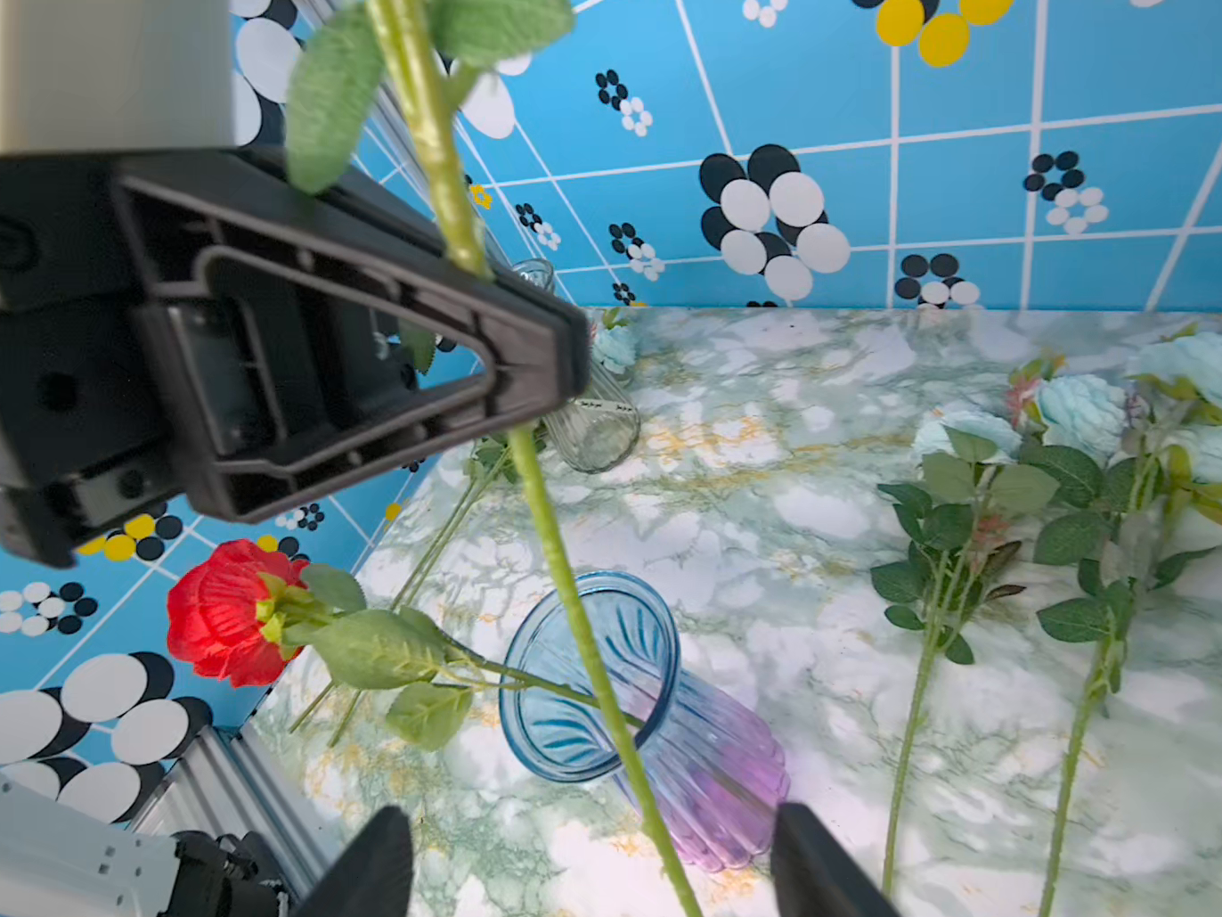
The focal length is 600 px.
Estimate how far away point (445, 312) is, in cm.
10.9
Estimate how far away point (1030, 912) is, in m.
0.329
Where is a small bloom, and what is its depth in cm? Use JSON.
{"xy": [1079, 404], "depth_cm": 41.3}
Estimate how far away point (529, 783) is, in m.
0.504
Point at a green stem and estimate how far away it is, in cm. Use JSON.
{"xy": [1109, 649], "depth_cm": 35.5}
